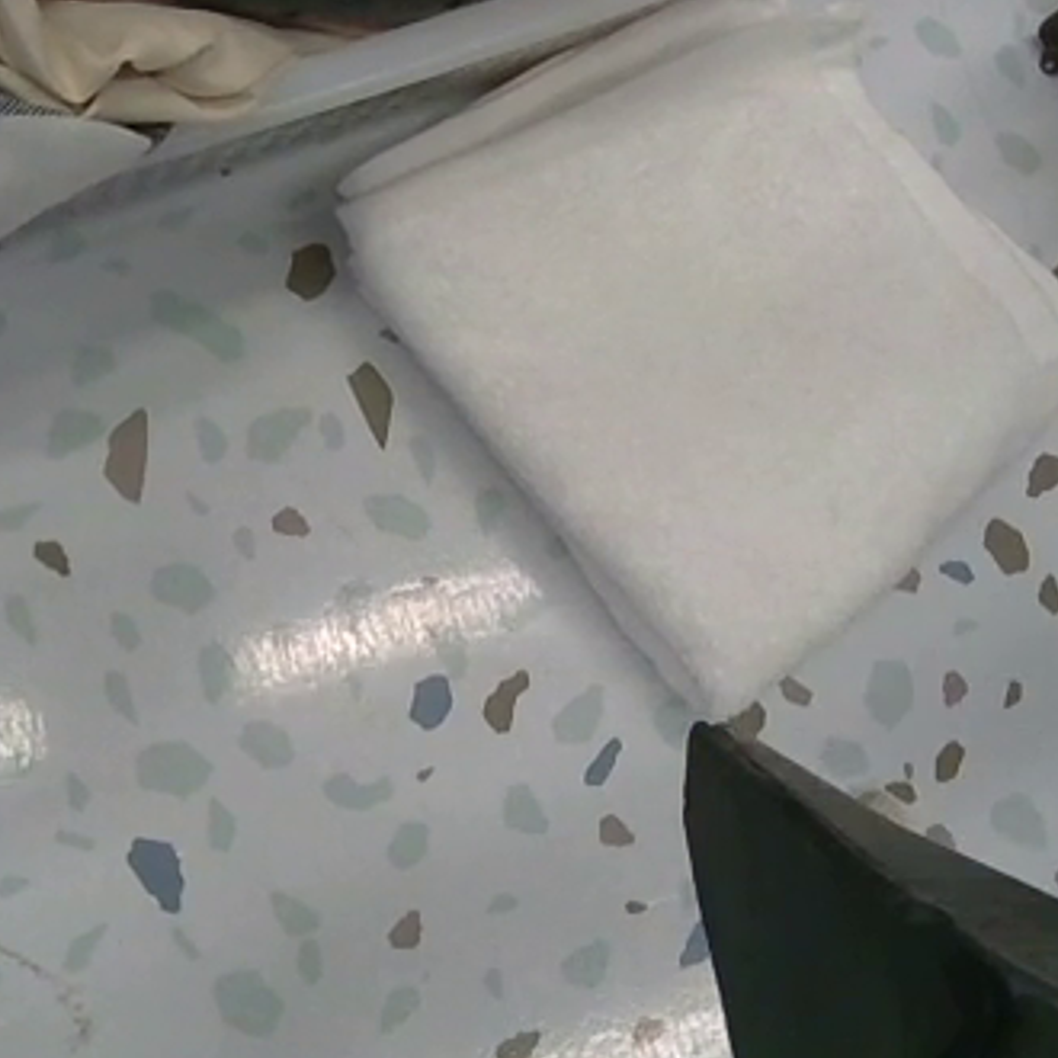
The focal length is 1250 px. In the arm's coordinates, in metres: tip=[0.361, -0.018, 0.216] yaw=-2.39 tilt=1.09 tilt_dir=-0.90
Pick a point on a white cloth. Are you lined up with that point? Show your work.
White cloth: pixel (729, 328)
Going straight down, the gripper lands at: (252, 804)
Error right in the picture ≈ 0.135 m
Error up in the picture ≈ 0.137 m
Picture right, in the arm's axes = (cos(yaw), sin(yaw)) = (cos(-2.39), sin(-2.39)) = (-0.731, -0.683)
Picture up, in the arm's axes = (-sin(yaw), cos(yaw)) = (0.683, -0.731)
Move = error right × picture right + error up × picture up = 0.135 × (-0.731, -0.683) + 0.137 × (0.683, -0.731) = (-0.005, -0.192) m
Target = tip + move = (0.361, -0.018) + (-0.005, -0.192) = (0.356, -0.210) m
Distance to move = √((-0.005)² + (-0.192)²) = 0.192 m
Lined up (within 0.02 m)? 0.192 ≥ 0.02, so no
